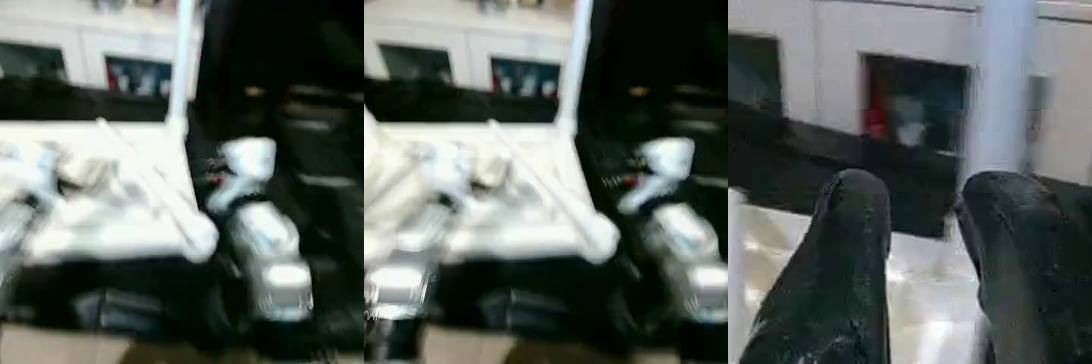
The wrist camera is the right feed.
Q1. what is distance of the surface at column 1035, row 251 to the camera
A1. 3.1 in.

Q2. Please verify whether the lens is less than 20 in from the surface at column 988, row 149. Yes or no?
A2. Yes.

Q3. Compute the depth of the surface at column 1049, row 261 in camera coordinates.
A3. 3.0 in.

